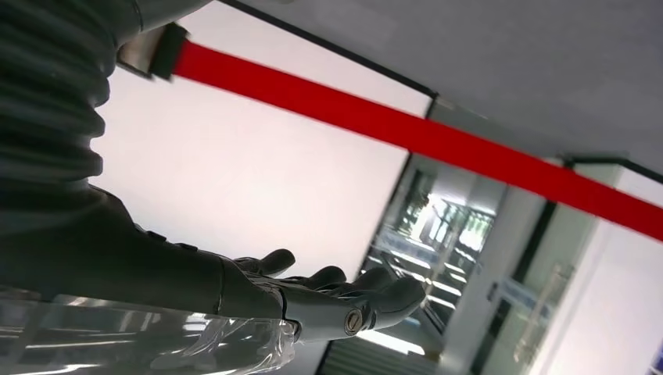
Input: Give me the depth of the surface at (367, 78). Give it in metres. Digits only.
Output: 2.37
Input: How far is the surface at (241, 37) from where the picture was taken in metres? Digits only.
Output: 2.22
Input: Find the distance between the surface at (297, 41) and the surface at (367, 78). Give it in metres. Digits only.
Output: 0.54
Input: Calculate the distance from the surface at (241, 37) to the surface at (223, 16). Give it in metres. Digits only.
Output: 0.17
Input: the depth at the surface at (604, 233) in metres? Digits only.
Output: 2.35
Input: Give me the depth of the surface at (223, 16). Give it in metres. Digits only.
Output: 2.19
